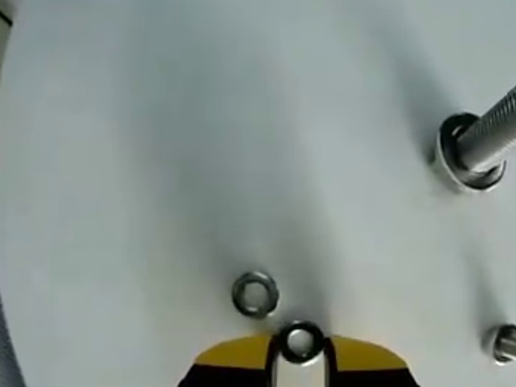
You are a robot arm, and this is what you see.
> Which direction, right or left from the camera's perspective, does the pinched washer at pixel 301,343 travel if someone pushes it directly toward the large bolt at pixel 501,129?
right
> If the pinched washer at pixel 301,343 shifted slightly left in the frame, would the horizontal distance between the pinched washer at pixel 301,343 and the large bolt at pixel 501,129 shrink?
no
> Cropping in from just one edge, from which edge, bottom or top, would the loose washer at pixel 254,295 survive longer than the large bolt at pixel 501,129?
top
